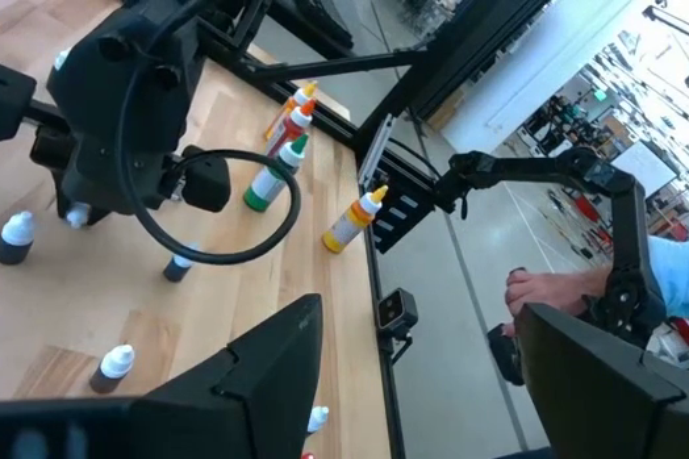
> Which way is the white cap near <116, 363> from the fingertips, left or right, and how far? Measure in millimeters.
188 millimeters to the left, approximately.
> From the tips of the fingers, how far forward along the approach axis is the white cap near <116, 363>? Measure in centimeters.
Around 13.7 centimeters to go.
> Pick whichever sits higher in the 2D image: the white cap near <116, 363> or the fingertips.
The fingertips are higher in the 2D image.
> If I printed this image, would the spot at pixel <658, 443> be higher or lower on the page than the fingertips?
The spot at pixel <658, 443> is lower in the image.
